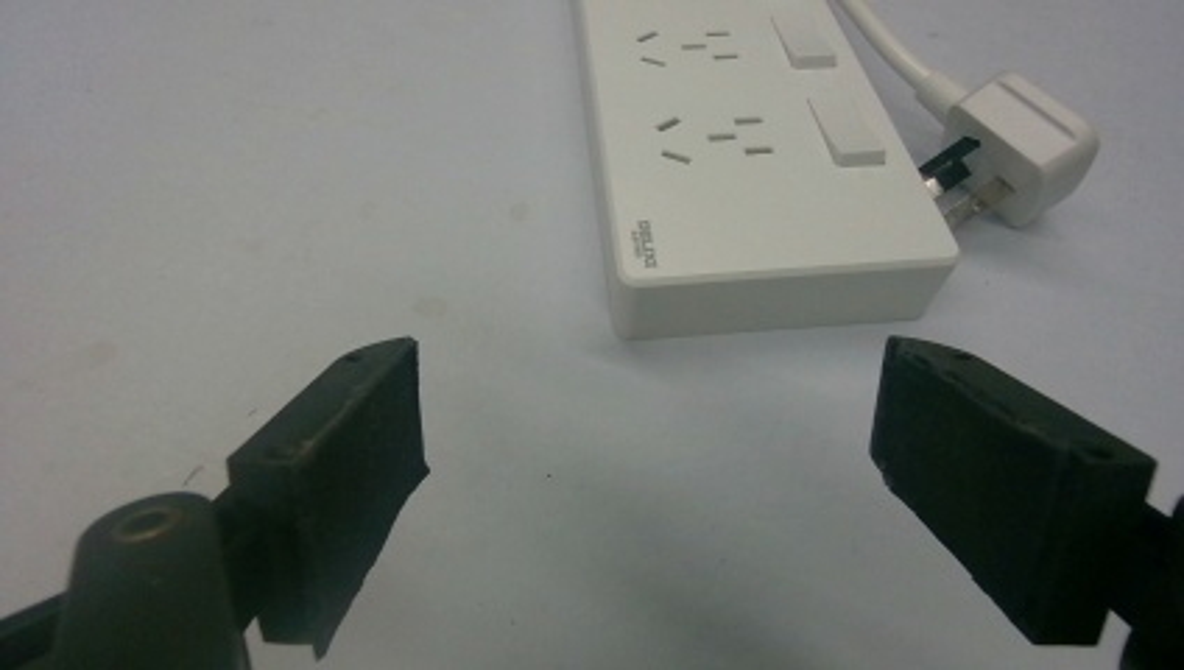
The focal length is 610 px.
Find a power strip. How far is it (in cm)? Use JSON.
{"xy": [774, 230], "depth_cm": 15.3}
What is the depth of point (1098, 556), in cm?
6.4
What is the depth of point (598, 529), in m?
0.14
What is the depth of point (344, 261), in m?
0.18
